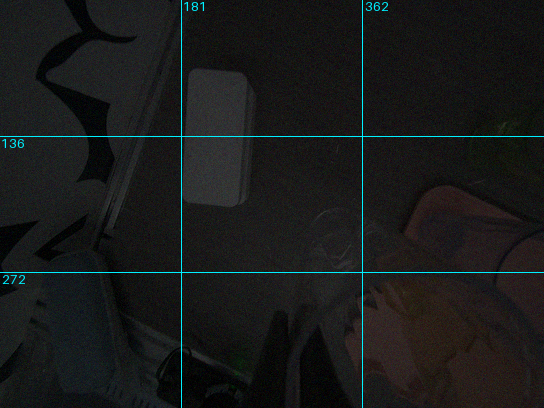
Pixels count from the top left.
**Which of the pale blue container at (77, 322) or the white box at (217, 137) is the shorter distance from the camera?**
the white box

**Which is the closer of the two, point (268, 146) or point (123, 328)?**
point (268, 146)

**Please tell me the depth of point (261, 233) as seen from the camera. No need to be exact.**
326 mm

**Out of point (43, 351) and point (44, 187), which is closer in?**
point (44, 187)

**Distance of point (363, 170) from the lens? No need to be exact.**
295 mm

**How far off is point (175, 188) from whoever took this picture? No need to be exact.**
336 mm

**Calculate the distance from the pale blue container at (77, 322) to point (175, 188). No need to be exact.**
203 mm

